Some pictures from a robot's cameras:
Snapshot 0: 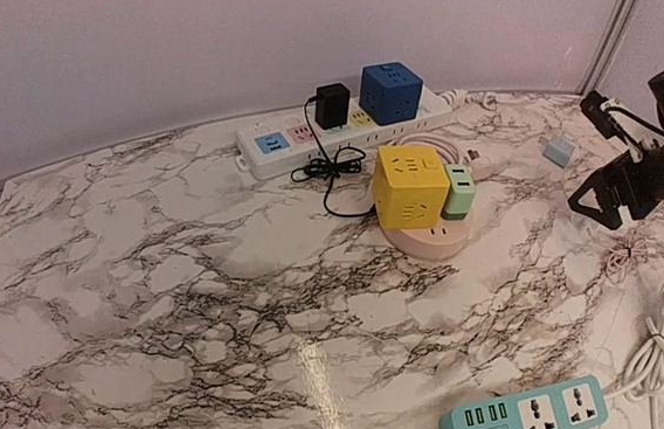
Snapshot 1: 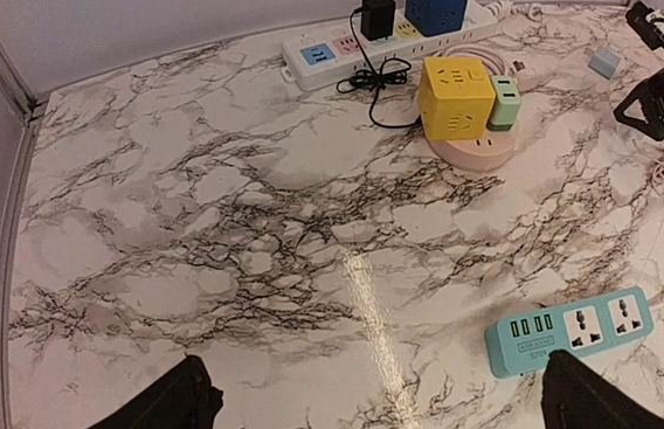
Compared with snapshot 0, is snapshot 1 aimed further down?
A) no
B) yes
B)
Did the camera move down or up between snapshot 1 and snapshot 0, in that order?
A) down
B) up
B)
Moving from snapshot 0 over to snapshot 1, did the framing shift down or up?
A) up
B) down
B)
